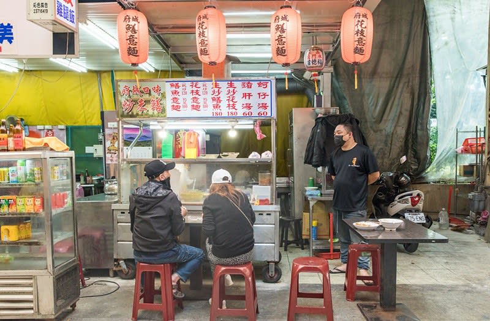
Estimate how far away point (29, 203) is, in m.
3.764
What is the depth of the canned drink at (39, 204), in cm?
375.6
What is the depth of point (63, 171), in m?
4.059
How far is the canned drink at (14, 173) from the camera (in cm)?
380.3
